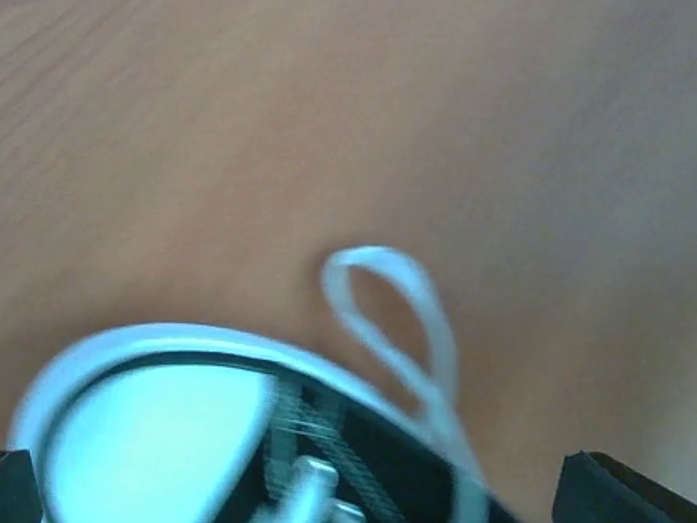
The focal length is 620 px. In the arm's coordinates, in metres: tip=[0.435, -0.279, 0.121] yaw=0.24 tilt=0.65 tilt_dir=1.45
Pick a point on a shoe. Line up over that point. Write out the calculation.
Shoe: pixel (239, 493)
Going straight down, the gripper lands at: (215, 434)
Gap right in the image ≈ 0.007 m
Gap up in the image ≈ -0.017 m
Image right, in the arm's axes = (cos(yaw), sin(yaw)) = (cos(0.24), sin(0.24)) = (0.971, 0.238)
Image up, in the arm's axes = (-sin(yaw), cos(yaw)) = (-0.238, 0.971)
Move = gap right × image right + gap up × image up = 0.007 × (0.971, 0.238) + (-0.017) × (-0.238, 0.971) = (0.011, -0.015) m
Target = tip + move = (0.435, -0.279) + (0.011, -0.015) = (0.446, -0.294) m
Distance to move = √(0.011² + (-0.015)²) = 0.019 m
Already lined up (within 0.02 m)? 0.019 < 0.02, so yes
